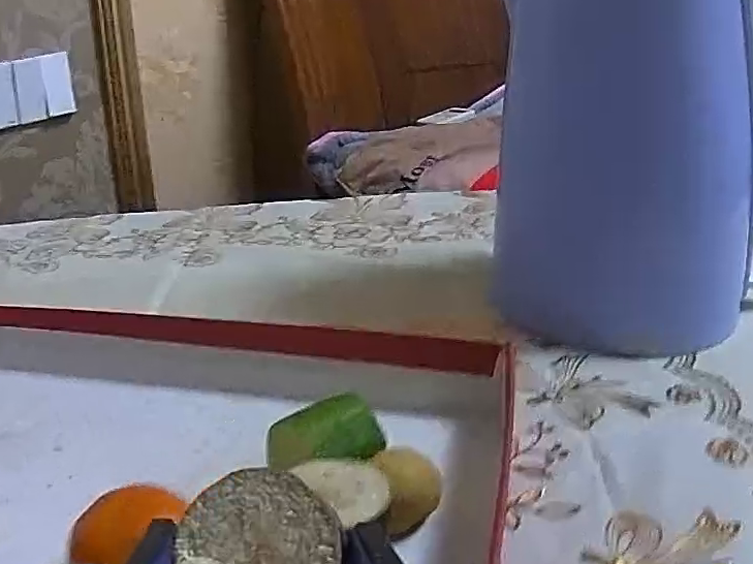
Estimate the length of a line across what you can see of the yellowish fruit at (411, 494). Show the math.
Physical size ≈ 2.8 cm
Opposite edges: (402, 447), (419, 528)
Size in the image = √((419 − 402)² + (528 − 447)²) = 83 px
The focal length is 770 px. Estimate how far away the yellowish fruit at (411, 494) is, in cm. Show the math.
Distance = focal length × physical size ÷ size in the image = 770 × 2.8 ÷ 83 = 26.0 cm
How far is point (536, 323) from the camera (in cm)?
38.5
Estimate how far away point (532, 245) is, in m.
0.380
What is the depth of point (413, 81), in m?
1.340
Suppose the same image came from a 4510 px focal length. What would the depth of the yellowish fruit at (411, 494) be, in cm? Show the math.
Distance = focal length × physical size ÷ size in the image = 4510 × 2.8 ÷ 83 = 152.1 cm
